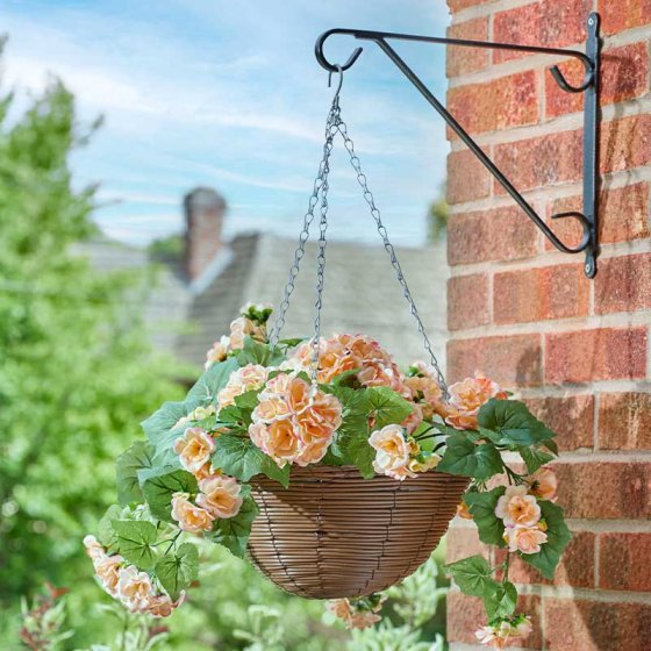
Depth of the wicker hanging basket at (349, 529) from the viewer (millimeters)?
2329
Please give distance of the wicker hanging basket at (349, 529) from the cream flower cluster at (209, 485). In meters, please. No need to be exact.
0.20
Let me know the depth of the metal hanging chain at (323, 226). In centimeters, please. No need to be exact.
253
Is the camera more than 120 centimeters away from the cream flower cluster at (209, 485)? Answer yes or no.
yes
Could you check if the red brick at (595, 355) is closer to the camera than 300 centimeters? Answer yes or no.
yes
